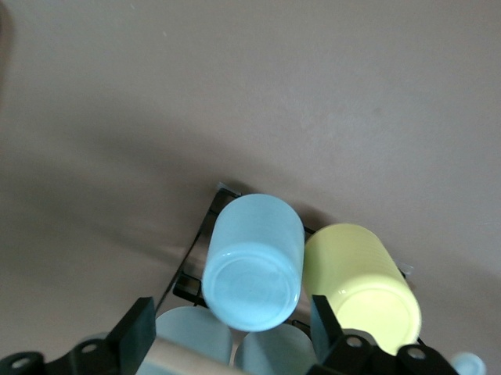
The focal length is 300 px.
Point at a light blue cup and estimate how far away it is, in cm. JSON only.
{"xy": [251, 280], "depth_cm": 19.5}
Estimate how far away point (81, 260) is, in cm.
34.2
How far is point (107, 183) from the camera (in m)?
0.326
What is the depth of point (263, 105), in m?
0.311
